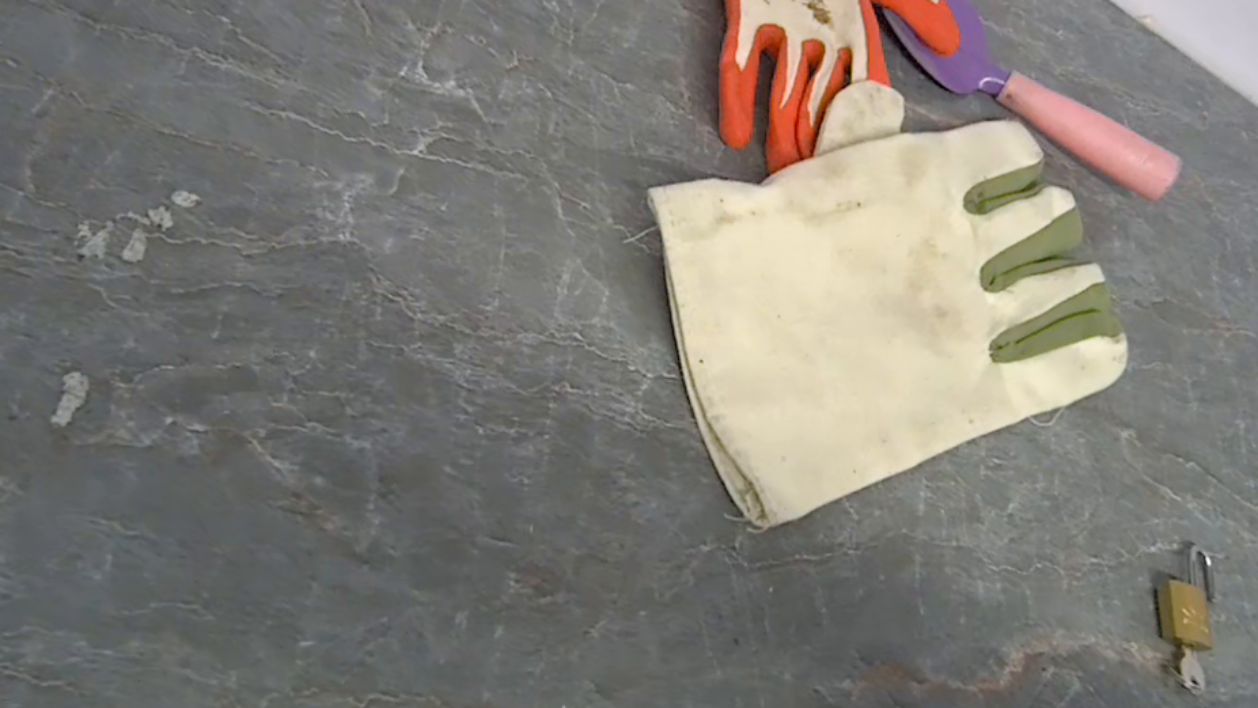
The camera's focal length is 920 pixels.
Measure the straight-line distance from the purple trowel @ (1106, 147) to the beige glove @ (889, 299). I need it in centimeters. 17.9
What's the minimum gripper opening that fits around the beige glove @ (889, 299) (centimeters)? 12.8
what depth is the beige glove @ (889, 299) at
I need it in centimeters. 40.3
